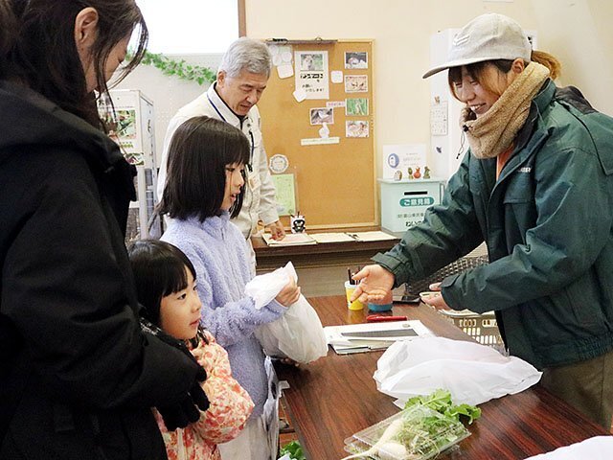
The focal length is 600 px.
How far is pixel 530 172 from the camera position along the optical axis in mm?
1505

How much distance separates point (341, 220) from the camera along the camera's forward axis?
415cm

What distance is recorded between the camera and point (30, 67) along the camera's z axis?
33.8 inches

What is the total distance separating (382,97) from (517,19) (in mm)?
1133

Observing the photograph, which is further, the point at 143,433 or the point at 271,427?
the point at 271,427

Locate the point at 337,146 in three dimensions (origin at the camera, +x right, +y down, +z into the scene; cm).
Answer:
(21, -57, 408)

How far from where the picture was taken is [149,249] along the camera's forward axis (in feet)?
4.33

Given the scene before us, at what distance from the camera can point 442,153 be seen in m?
4.07

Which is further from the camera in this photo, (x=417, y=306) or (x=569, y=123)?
(x=417, y=306)

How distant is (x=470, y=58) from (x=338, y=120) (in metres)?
2.54

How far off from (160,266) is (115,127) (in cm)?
34

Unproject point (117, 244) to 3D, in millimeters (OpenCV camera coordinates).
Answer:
(-279, 22, 886)

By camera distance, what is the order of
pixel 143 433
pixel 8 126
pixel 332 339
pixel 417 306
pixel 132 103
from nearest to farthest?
1. pixel 8 126
2. pixel 143 433
3. pixel 332 339
4. pixel 417 306
5. pixel 132 103

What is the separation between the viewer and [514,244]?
5.19ft

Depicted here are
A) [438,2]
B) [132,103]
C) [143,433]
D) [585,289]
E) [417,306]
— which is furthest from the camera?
[438,2]

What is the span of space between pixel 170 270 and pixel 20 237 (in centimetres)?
53

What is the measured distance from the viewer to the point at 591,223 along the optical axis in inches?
55.5

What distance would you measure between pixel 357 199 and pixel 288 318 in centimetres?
265

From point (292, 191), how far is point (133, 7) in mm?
3122

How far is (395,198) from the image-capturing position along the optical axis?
3.93 m

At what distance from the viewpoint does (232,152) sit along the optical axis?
1635 mm

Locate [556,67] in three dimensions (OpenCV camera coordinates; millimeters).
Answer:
(707, -458, 1697)

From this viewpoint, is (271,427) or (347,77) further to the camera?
(347,77)
